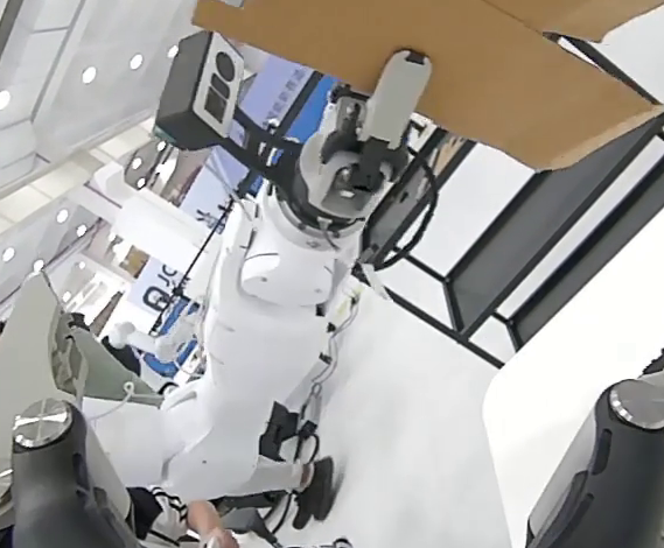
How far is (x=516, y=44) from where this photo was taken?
251 millimetres

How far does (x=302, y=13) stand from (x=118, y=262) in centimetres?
599.5

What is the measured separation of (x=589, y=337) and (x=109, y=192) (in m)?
5.86

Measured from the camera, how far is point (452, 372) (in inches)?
95.20

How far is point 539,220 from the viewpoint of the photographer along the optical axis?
1.45 metres

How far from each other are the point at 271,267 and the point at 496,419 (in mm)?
398

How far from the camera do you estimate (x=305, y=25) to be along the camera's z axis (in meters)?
0.25

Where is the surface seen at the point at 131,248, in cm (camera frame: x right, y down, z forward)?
(-209.5, -25.2, 577.4)

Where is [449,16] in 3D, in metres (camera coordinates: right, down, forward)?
(0.049, -0.115, 0.239)

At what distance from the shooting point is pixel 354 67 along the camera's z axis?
27.3cm

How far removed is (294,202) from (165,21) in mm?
6341

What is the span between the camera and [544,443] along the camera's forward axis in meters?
0.58

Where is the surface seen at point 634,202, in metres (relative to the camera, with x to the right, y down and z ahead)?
(0.861, -0.203, 1.556)

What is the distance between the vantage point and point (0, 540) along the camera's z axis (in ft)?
0.29

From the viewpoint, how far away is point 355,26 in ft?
0.82

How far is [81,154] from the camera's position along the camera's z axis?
591.9 centimetres
